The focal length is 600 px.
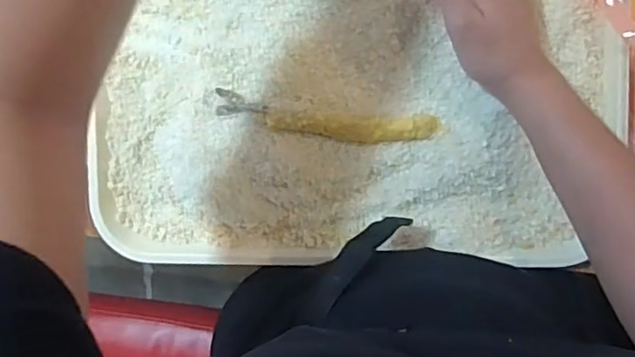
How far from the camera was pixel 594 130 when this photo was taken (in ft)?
1.269

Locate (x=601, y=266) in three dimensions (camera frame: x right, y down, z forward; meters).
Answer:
(0.178, 0.055, 0.377)

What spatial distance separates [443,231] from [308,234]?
106 mm

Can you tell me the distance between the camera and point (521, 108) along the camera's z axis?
0.401 m

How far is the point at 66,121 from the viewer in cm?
26.0

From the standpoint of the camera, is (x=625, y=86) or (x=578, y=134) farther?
(x=625, y=86)

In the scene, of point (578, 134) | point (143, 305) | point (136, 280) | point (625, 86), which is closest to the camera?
point (578, 134)

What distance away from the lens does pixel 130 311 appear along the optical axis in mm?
797

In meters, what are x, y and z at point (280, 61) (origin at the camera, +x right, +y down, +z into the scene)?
(-0.028, -0.089, 0.459)

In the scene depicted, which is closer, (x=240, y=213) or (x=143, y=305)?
(x=240, y=213)

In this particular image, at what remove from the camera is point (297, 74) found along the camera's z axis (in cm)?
46.2

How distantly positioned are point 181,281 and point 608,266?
108.8 cm

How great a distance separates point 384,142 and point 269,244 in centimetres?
12.3

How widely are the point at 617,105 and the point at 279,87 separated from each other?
255mm

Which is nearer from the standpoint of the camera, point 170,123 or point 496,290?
point 496,290

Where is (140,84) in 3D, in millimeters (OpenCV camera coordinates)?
(-145, -77, 491)

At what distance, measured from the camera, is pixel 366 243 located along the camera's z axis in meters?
0.413

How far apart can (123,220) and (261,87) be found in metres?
0.160

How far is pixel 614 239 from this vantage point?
36.7 cm

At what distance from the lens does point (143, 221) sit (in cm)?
49.6

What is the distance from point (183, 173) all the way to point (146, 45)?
4.30 inches

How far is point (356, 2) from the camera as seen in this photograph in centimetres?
45.4

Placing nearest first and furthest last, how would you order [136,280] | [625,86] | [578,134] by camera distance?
[578,134], [625,86], [136,280]
